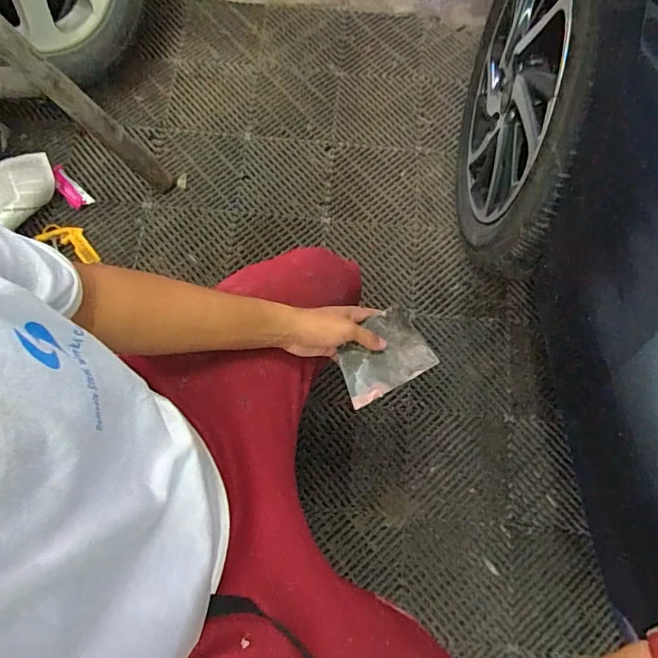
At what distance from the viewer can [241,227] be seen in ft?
3.399

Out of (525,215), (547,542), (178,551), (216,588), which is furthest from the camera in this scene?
(547,542)

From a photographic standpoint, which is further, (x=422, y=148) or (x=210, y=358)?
(x=422, y=148)

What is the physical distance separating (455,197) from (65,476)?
38.48 inches

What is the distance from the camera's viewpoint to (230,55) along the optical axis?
1.159 metres

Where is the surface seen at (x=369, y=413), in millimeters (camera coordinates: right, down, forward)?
(80, 170, 936)

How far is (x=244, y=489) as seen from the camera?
1.898 feet

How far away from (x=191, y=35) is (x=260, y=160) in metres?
0.400

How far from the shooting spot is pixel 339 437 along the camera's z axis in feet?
3.041

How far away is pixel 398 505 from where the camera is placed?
894 mm

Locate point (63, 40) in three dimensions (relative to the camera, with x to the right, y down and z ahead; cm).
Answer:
(-54.5, -59.3, 96.4)

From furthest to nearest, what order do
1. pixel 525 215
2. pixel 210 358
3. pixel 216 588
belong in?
1. pixel 525 215
2. pixel 210 358
3. pixel 216 588

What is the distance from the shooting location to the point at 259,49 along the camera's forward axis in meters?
1.168

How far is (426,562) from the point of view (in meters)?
0.867

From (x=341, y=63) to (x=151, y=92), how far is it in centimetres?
46.5

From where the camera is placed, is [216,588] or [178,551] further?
[216,588]

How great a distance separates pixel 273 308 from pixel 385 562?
0.570 metres

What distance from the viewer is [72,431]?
312 mm

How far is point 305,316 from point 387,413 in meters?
0.425

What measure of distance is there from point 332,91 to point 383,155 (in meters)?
0.218

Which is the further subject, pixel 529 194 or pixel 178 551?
pixel 529 194

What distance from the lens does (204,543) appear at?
43.0 cm

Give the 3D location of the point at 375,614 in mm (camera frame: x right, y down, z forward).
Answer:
(57, 346, 568)
